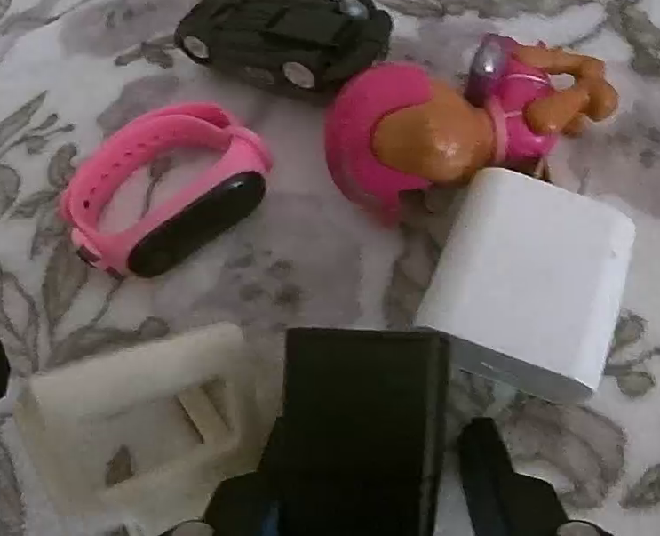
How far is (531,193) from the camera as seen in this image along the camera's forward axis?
0.117 m

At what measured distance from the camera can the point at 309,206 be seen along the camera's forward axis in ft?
0.514

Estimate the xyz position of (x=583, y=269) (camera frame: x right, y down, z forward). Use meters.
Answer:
(0.054, 0.000, 0.109)

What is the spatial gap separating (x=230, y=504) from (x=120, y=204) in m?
0.117

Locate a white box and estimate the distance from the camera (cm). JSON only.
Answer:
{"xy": [531, 277], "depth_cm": 11.0}

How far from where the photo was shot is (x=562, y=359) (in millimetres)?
103

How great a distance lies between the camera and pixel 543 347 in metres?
0.105

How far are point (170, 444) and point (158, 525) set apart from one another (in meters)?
0.024

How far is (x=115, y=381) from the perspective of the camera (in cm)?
11.7

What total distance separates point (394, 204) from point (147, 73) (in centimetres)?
12.2

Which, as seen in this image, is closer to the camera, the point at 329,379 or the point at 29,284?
the point at 329,379

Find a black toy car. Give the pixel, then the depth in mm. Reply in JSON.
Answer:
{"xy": [282, 36], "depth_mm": 153}

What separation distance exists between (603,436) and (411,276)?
0.213 feet

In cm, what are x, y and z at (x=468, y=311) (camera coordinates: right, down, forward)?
(2.8, 0.9, 11.0)

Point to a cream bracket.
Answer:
[138, 419]

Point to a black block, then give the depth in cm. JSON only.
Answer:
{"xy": [361, 463], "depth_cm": 8.8}

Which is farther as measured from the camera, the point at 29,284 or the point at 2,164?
the point at 2,164

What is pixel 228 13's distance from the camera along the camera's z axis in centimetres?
16.8

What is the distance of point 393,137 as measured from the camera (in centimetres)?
12.1

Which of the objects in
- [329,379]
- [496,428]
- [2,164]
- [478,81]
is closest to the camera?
[329,379]

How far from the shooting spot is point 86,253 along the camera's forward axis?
0.149 meters

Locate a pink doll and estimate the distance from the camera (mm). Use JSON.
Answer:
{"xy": [439, 125], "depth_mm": 118}

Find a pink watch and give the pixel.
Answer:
(164, 188)
